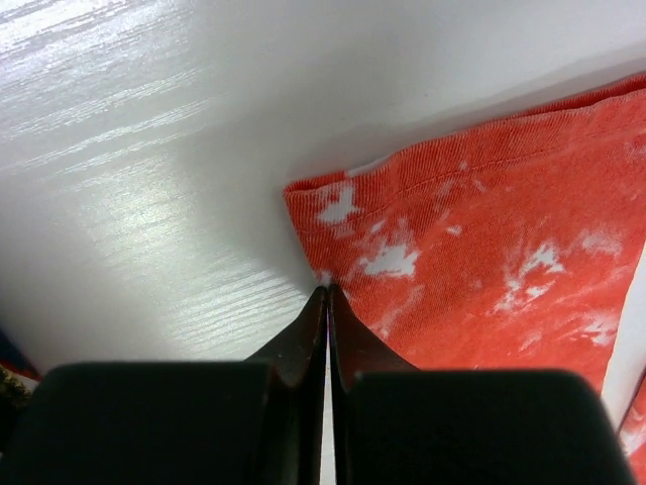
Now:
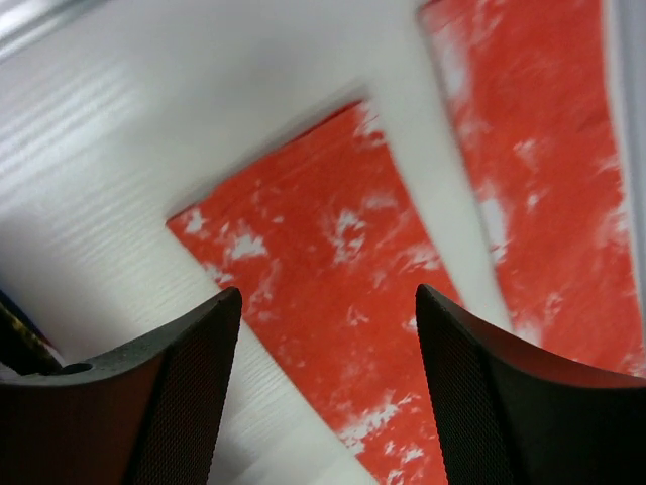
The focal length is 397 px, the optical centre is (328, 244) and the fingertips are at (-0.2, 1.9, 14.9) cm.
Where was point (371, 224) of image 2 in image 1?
[570, 271]
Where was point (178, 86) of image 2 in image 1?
out of view
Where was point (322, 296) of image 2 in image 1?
[452, 348]
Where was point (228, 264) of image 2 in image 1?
[352, 280]
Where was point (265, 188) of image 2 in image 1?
[468, 178]
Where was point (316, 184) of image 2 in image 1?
[537, 192]
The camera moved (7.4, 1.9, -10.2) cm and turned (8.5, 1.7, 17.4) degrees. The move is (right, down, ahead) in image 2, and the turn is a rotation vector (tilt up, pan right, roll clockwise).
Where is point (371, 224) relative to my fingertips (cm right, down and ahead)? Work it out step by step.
Match in image 1: (570, 271)
Lens distortion: small
Corrected for the turn = (570, 271) rotated by (-8.5, -1.7, -17.4) degrees = (562, 257)
Shift in x = 562 - 371 = 191 px
Pixels from centre = 562 - 328 = 234 px
Depth = (focal length × move right - pixels from centre × move ahead) / shift = (397 × 7.4 - 234 × (-10.2)) / 191 = (2937.8 - (-2386.8)) / 191 = 5324.6 / 191 = 27.9 cm
Right of the camera = (x - centre x) × depth / focal length = (371 - 328) × 27.9 / 397 = 3.0 cm
Down from the camera = (y - centre y) × depth / focal length = (224 - 244) × 27.9 / 397 = -1.4 cm
From the fingertips = (right, down, depth) - fingertips = (3.0, -1.4, 27.9) - (-0.2, 1.9, 14.9) = (3.2, -3.3, 13.0) cm
Between the fingers? no
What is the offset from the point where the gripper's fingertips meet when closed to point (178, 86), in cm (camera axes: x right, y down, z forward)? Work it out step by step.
Match in image 1: out of view, so can't triangulate
Depth by eye ≈ 20.4 cm
Right of the camera = (x - centre x) × depth / focal length = (178 - 328) × 20.4 / 397 = -7.7 cm
Down from the camera = (y - centre y) × depth / focal length = (86 - 244) × 20.4 / 397 = -8.1 cm
From the fingertips = (right, down, depth) - fingertips = (-7.7, -8.1, 20.4) - (-0.2, 1.9, 14.9) = (-7.5, -10.0, 5.5) cm
Between the fingers? no
